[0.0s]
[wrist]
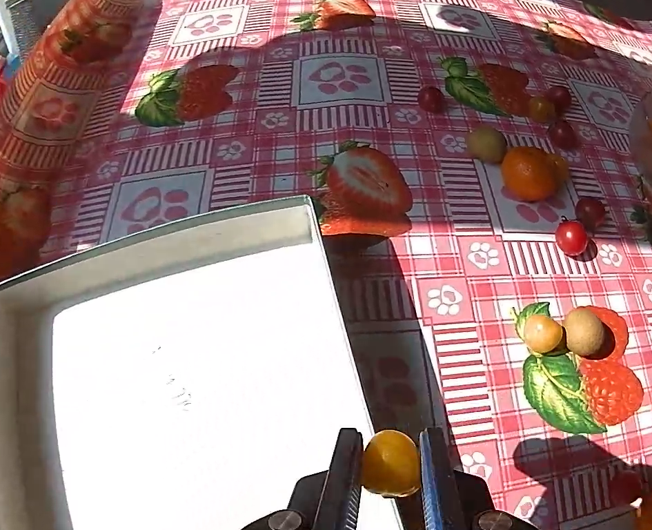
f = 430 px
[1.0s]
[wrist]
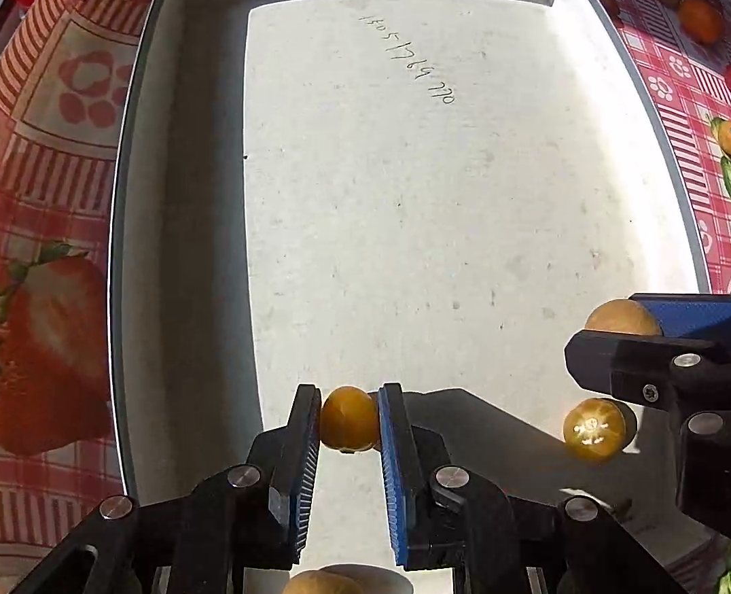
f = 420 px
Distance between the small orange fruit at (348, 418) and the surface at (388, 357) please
1.4 inches
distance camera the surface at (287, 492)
Estimated at 2.9 inches.
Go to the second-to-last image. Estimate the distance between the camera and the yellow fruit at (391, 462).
Close to 4.0 inches.
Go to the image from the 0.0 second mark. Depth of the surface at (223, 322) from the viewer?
I'd say 8.7 inches.
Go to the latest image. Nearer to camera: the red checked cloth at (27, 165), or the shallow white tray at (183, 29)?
Looks like the red checked cloth.
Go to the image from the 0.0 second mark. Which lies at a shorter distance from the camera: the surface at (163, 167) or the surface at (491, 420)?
It's the surface at (491, 420).
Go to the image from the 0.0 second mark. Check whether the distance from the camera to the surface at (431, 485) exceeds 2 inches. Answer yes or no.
Yes.
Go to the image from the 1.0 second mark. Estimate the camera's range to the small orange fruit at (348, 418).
Roughly 4.4 inches from the viewpoint.
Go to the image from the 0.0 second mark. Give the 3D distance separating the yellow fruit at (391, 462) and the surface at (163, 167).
They're about 10.1 inches apart.
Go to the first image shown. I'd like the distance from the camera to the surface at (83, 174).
The depth is 11.3 inches.
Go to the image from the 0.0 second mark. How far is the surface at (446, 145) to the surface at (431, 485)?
Roughly 9.9 inches in a straight line.
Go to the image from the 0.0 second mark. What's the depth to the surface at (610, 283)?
The camera is 9.2 inches from the surface at (610, 283).
